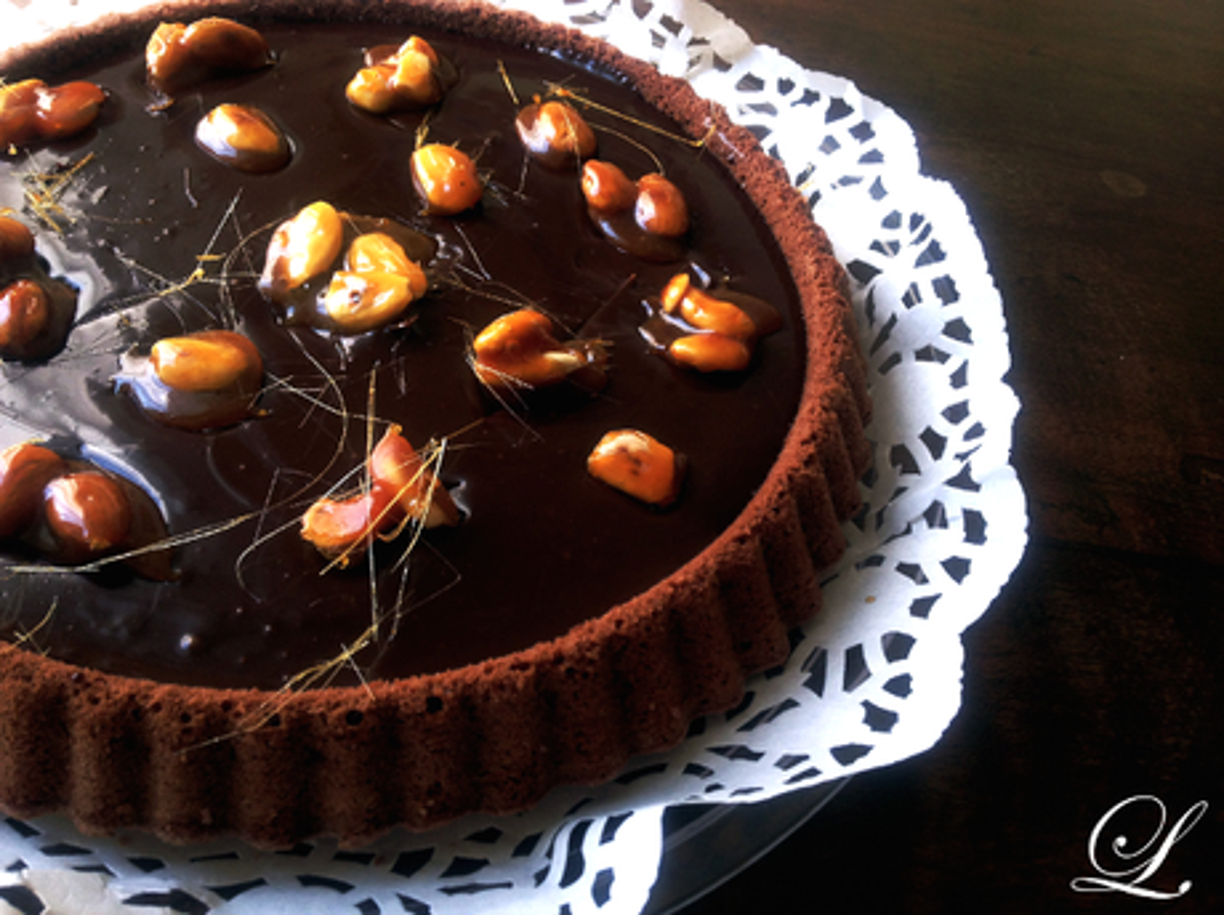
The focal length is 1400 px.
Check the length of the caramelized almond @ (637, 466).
1.9 cm

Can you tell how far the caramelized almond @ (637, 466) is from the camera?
29.3 cm

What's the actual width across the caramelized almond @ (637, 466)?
1.2 cm

